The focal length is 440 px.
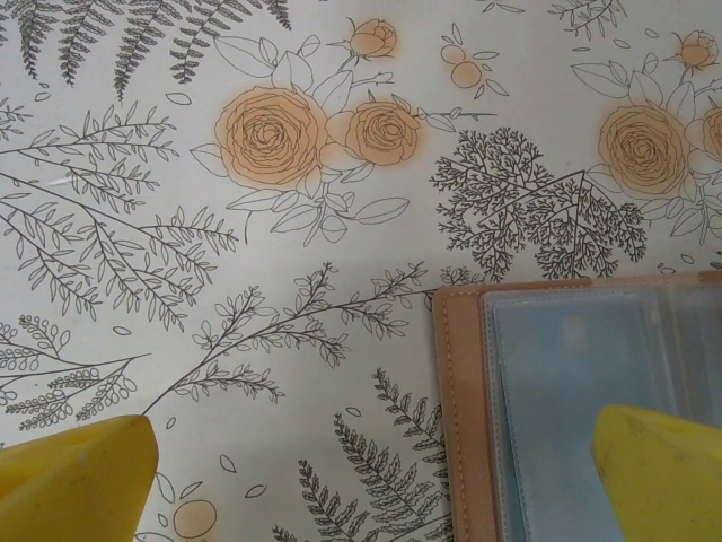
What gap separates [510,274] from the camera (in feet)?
0.526

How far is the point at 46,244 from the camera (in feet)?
0.475

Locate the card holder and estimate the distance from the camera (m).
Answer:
(575, 385), 0.154 m

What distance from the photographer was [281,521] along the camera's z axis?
0.137 metres

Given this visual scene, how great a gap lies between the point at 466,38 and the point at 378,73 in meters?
0.041

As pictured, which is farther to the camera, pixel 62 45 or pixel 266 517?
pixel 62 45

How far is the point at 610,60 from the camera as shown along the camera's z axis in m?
0.182

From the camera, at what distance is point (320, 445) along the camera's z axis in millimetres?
142

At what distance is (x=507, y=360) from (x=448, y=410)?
26 millimetres

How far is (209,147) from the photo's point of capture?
0.157 metres

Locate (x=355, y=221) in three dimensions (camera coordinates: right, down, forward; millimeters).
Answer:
(-3, -18, 157)

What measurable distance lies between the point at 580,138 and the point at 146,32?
0.563 ft

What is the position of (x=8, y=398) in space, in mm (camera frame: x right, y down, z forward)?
(-111, 39, 135)

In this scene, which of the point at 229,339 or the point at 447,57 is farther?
the point at 447,57

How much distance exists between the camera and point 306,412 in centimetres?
14.4

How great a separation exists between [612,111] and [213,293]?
17.1 centimetres

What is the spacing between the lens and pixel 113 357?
0.141 meters
